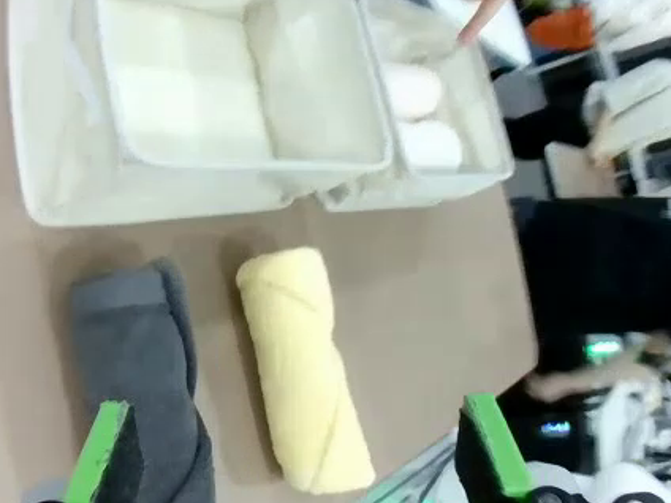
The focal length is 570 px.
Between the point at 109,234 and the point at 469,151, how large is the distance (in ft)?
1.748

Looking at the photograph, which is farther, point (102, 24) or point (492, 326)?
point (492, 326)

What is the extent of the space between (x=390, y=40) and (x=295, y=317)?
419 mm

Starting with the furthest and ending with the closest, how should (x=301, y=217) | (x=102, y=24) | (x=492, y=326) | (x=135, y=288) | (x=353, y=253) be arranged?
(x=492, y=326), (x=353, y=253), (x=301, y=217), (x=135, y=288), (x=102, y=24)

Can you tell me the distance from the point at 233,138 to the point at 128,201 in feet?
0.555

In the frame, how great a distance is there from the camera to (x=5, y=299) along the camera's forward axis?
334 mm

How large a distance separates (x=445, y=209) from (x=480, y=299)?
156 millimetres

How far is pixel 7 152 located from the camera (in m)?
0.352

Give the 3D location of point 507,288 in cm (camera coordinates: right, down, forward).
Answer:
(30.3, 6.5, 98.0)

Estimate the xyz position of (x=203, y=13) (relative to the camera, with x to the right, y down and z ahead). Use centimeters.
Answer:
(-12.6, -23.3, 51.6)

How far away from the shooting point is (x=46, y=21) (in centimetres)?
34.7

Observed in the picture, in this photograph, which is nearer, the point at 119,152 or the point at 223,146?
the point at 119,152

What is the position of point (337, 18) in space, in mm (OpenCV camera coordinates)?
(5, -219, 511)

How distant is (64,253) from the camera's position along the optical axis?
1.234 feet

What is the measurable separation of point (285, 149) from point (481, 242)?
481 mm

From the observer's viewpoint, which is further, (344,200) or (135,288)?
(344,200)

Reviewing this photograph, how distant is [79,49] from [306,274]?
0.249 m

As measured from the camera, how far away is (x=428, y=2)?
1.046 meters

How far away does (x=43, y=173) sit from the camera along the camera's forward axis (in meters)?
0.357

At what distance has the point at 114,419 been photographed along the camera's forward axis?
0.398 ft

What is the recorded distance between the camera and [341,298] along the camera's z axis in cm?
60.6

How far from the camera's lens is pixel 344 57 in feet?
1.680

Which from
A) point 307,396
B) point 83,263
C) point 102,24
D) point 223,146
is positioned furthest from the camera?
point 223,146
